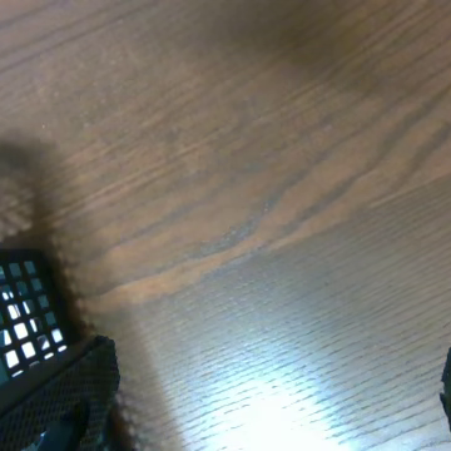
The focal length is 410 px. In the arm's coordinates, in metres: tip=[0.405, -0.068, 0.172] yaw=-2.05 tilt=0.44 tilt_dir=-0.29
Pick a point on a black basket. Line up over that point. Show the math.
Black basket: at (23, 331)
Where the gripper would land: (300, 275)
Error right in the picture ≈ -0.163 m
Error up in the picture ≈ -0.031 m
Picture right, in the arm's axes = (cos(yaw), sin(yaw)) = (cos(-2.05), sin(-2.05)) = (-0.461, -0.887)
Picture up, in the arm's axes = (-sin(yaw), cos(yaw)) = (0.887, -0.461)
Move = error right * picture right + error up * picture up = -0.163 * (-0.461, -0.887) + (-0.031) * (0.887, -0.461) = (0.048, 0.159) m
Goal = tip + move = (0.405, -0.068) + (0.048, 0.159) = (0.453, 0.091) m
Length of the move = sqrt(0.048^2 + 0.159^2) = 0.166 m
Lined up before the move (within 0.02 m)? 0.166 >= 0.02, so no
